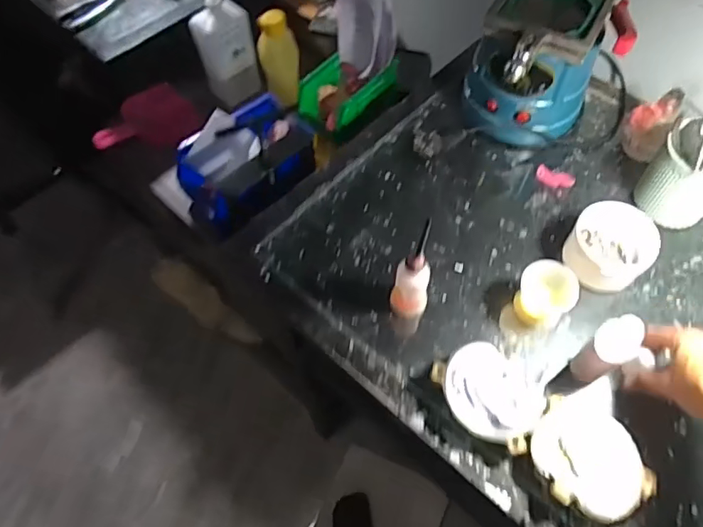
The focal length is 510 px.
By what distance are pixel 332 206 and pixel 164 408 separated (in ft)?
2.957

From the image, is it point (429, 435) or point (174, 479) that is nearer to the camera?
point (429, 435)

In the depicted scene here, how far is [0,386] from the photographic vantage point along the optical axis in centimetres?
138.1

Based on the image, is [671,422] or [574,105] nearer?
[671,422]

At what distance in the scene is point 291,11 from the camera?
1040mm

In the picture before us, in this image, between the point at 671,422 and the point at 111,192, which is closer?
the point at 671,422

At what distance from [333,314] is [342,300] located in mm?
21

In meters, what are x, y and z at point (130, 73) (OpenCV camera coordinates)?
(-0.423, -0.364, 0.976)

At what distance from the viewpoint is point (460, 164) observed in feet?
2.381

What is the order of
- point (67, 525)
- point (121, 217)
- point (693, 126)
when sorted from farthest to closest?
point (121, 217) > point (67, 525) > point (693, 126)

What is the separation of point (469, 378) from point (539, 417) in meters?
0.079

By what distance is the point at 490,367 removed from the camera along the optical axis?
0.561 meters

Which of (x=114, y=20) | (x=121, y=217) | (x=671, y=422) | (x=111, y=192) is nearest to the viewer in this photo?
(x=671, y=422)

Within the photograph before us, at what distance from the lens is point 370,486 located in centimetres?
122.7

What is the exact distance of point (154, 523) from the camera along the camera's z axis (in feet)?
4.020

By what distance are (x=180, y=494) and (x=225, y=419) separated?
0.202m

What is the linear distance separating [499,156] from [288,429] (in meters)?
0.867

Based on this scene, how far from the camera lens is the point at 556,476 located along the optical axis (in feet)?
1.632

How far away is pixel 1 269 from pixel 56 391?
17.72 inches

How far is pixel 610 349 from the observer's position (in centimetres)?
50.5

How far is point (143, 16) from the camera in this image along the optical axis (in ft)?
3.016

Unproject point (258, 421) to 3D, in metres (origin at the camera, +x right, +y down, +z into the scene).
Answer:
(-0.235, 0.399, 1.286)

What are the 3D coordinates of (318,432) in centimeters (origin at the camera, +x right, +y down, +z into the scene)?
(-8.1, 42.1, 127.2)
